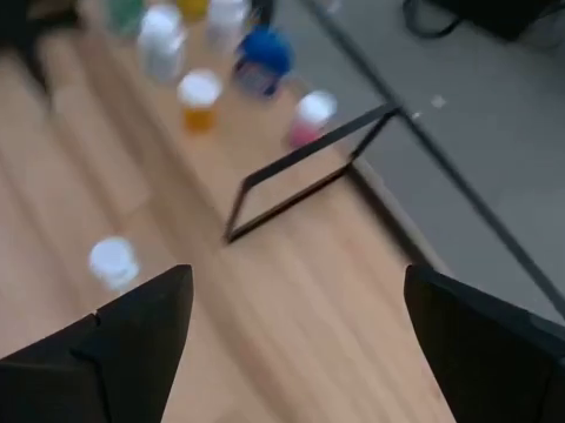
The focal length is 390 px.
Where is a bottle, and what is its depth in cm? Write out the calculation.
Position in the image: (161, 37)
Edges: (138, 43), (184, 43)
Apparent span = 184 - 138 = 46 px
Actual span ~ 5.7 cm
Depth = focal length * actual span / apparent span = 390 * 5.7 / 46 = 48.3 cm
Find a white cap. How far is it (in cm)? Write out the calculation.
Position in the image: (201, 84)
Edges: (178, 88), (221, 88)
Apparent span = 221 - 178 = 43 px
Actual span ~ 5.0 cm
Depth = focal length * actual span / apparent span = 390 * 5.0 / 43 = 45.3 cm
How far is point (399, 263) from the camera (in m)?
0.539
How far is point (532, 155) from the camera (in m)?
1.884
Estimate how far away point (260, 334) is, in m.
0.464
